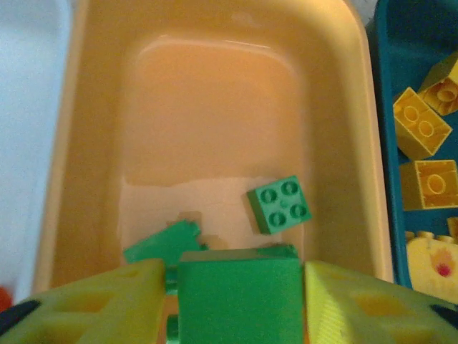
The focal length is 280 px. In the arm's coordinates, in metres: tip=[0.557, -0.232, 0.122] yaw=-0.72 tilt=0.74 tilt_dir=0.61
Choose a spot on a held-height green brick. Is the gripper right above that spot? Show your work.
Held-height green brick: at (240, 304)
Where the gripper would land: (232, 274)
Gap right in the picture ~ 0.000 m
Gap up in the picture ~ -0.008 m
Picture right, in the arm's axes = (cos(yaw), sin(yaw)) = (cos(-0.72), sin(-0.72)) = (0.752, -0.659)
Picture up, in the arm's axes = (-sin(yaw), cos(yaw)) = (0.659, 0.752)
Move = gap right * picture right + gap up * picture up = 0.000 * (0.752, -0.659) + (-0.008) * (0.659, 0.752) = (-0.005, -0.006) m
New position = tip + move = (0.557, -0.232) + (-0.005, -0.006) = (0.552, -0.238) m
Distance to move = sqrt((-0.005)**2 + (-0.006)**2) = 0.008 m
Lined up (within 0.02 m)? 0.008 < 0.02, so yes
